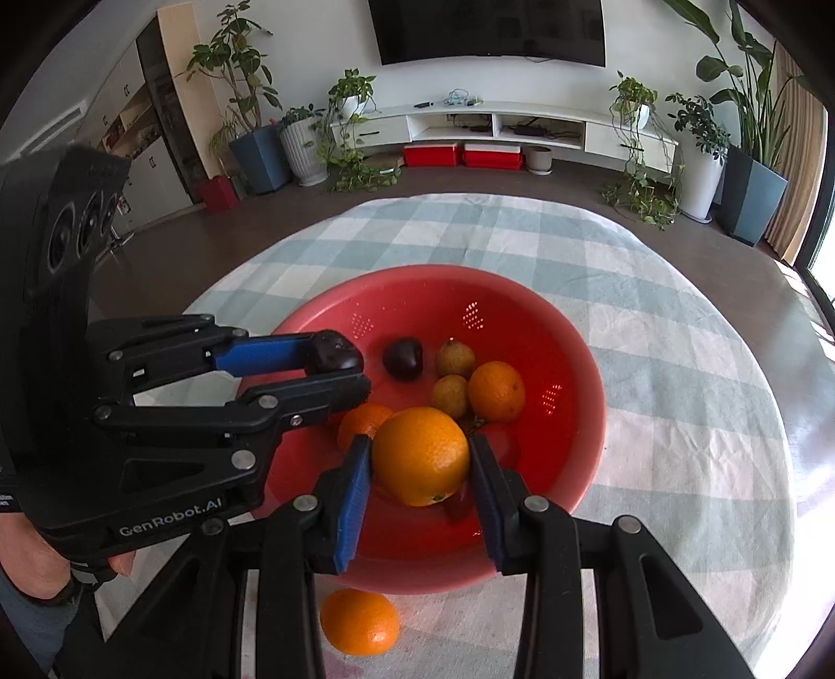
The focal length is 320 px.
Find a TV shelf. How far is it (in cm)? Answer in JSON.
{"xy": [496, 126], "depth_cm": 135.6}
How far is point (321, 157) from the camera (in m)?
1.792
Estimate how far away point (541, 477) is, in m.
0.133
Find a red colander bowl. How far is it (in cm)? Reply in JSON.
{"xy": [580, 365], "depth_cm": 14.7}
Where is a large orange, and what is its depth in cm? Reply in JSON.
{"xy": [420, 455], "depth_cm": 10.4}
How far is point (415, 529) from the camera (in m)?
0.148
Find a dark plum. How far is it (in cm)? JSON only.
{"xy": [404, 356], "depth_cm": 21.3}
